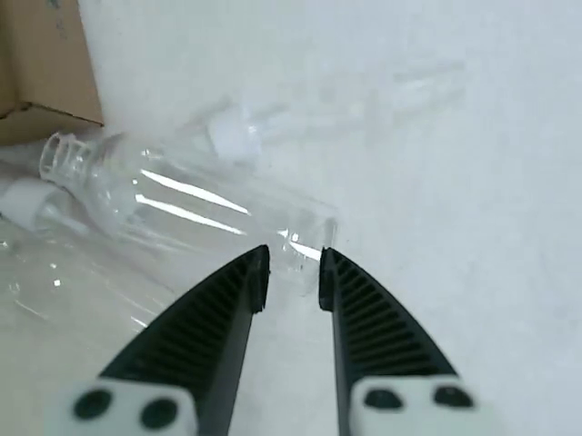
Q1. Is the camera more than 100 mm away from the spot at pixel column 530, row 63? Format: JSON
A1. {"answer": true}

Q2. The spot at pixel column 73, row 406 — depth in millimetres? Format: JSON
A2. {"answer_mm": 71}

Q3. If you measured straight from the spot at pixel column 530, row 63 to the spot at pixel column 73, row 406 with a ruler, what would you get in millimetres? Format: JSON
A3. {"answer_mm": 224}

